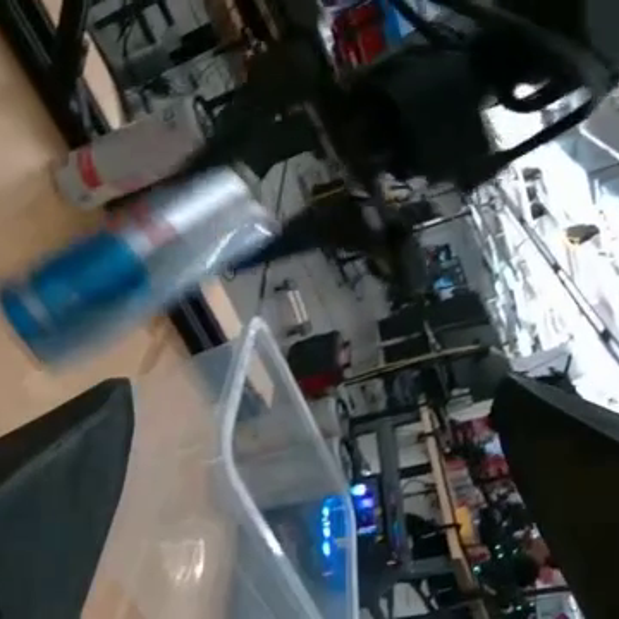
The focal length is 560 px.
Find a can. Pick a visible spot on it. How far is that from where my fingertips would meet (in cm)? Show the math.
Where the fingertips would meet: at (310, 401), depth ≈ 10.9 cm
Can: at (124, 258), depth ≈ 25.7 cm
Ahead = object depth - fingertip depth = 25.7 - 10.9 = 14.8 cm
Right of the fingertips ≈ -7.1 cm
Down from the fingertips ≈ -4.0 cm
Total distance = √(ahead² + right² + down²) = √(14.8² + (-7.1)² + (-4.0)²) = 16.9 cm
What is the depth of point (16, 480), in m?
0.065
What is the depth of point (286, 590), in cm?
37.5
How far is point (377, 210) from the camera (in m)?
0.287
